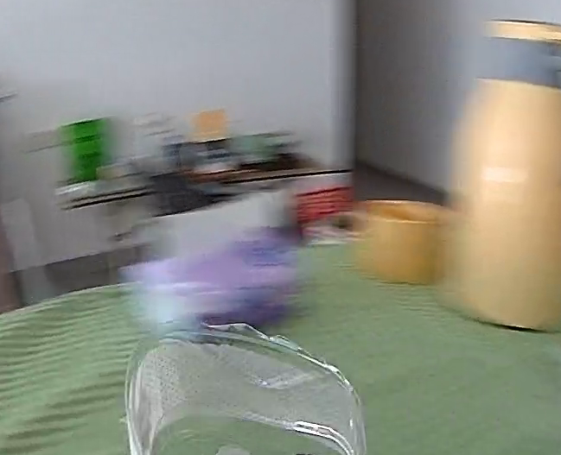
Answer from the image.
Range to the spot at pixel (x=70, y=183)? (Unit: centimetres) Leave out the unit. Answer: 228
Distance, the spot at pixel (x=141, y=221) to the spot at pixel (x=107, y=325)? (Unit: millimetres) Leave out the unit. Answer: 1945
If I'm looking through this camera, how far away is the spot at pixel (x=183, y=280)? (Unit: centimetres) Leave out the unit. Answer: 47
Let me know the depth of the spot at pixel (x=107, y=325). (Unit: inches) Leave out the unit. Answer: 20
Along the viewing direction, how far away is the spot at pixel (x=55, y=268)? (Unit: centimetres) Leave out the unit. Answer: 241
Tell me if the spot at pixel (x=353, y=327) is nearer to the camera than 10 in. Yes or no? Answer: No
